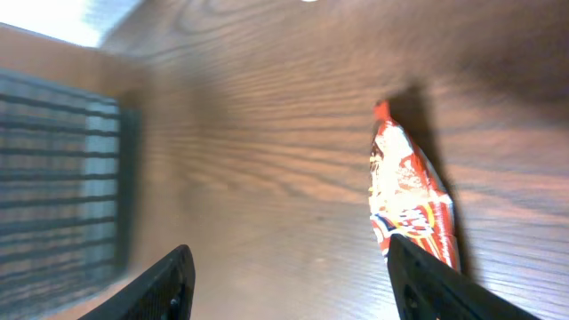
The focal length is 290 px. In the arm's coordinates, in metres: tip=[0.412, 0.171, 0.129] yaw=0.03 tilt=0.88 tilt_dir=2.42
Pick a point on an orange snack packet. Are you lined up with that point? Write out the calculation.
Orange snack packet: at (410, 199)
Spot straight below the gripper: (406, 232)
Offset right in the picture ~ 0.003 m
Offset up in the picture ~ 0.021 m
Picture right, in the arm's axes = (cos(yaw), sin(yaw)) = (cos(0.03), sin(0.03)) = (1.000, 0.030)
Picture up, in the arm's axes = (-sin(yaw), cos(yaw)) = (-0.030, 1.000)
Move = offset right * picture right + offset up * picture up = 0.003 * (1.000, 0.030) + 0.021 * (-0.030, 1.000) = (0.002, 0.021) m
Target = tip + move = (0.412, 0.171) + (0.002, 0.021) = (0.414, 0.192) m
Distance to move = sqrt(0.002**2 + 0.021**2) = 0.021 m
Lined up (within 0.02 m)? 0.021 >= 0.02, so no
